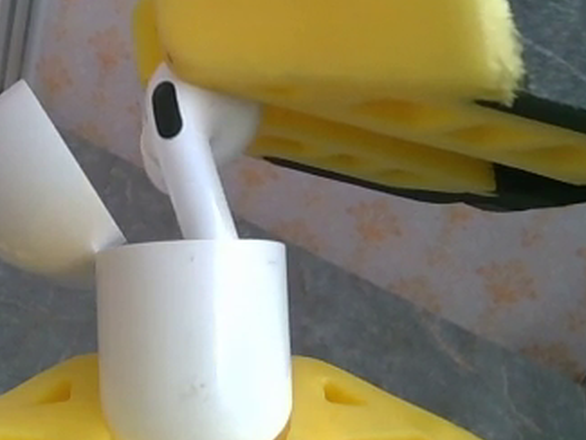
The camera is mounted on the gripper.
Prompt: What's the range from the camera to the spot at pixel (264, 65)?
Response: 3.0in.

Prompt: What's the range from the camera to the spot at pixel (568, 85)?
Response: 2.8in.

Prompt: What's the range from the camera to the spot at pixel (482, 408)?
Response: 24.8in.

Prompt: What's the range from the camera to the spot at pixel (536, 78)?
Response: 2.8in.

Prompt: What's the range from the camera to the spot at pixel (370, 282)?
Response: 29.0in.

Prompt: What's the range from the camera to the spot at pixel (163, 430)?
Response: 2.7in.

